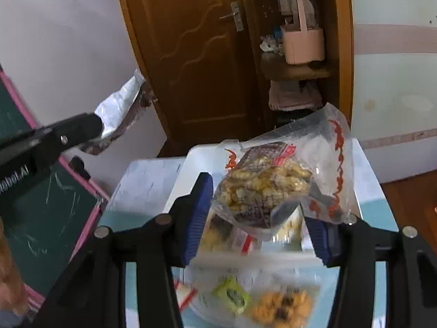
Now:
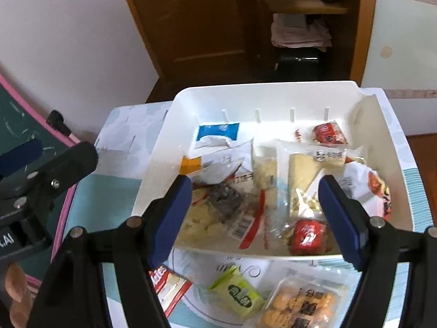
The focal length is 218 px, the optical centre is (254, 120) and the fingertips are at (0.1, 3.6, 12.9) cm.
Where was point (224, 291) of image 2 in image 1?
[224, 294]
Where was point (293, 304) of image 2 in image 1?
[275, 299]
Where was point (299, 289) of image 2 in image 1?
[280, 288]
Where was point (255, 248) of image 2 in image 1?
[250, 256]
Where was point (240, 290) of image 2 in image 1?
[236, 293]
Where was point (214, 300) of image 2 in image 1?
[214, 303]
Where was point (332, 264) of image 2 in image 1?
[309, 271]
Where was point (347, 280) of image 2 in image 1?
[321, 283]
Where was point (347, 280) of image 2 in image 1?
[321, 282]
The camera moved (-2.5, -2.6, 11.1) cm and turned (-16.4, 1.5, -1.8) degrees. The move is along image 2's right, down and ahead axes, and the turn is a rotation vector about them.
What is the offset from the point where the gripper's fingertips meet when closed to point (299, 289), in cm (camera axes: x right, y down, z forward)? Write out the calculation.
Same point in image 1: (280, 288)
Lens distortion: noticeable, but triangulation still works here
Corrected for the turn = (280, 288) rotated by (16.4, -1.5, 1.8) degrees = (267, 205)
Shift in y = 205 - 289 = -84 px
Pixels from centre = 205 - 120 = 85 px
Depth = (focal length * move down - pixels from centre * move ahead) / shift = (218 * (-2.6) - 85 * 11.1) / (-84) = (-566.8 - 943.5) / (-84) = -1510.3 / (-84) = 18.0 cm
Right of the camera ≈ 4.8 cm
Down from the camera ≈ 18.3 cm
From the fingertips = (right, down, depth) - fingertips = (4.8, 18.3, 18.0) - (0.1, 3.6, 12.9) = (4.7, 14.7, 5.1) cm
If I closed now, would that point be between the fingertips? no
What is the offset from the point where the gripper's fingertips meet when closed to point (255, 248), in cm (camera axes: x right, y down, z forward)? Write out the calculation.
Same point in image 1: (250, 256)
Lens distortion: too large to triangulate
Depth by eye ≈ 22.2 cm
Right of the camera ≈ 0.0 cm
Down from the camera ≈ 14.9 cm
From the fingertips = (right, down, depth) - fingertips = (0.0, 14.9, 22.2) - (0.1, 3.6, 12.9) = (-0.1, 11.3, 9.3) cm
If I closed now, would that point be between the fingertips? no
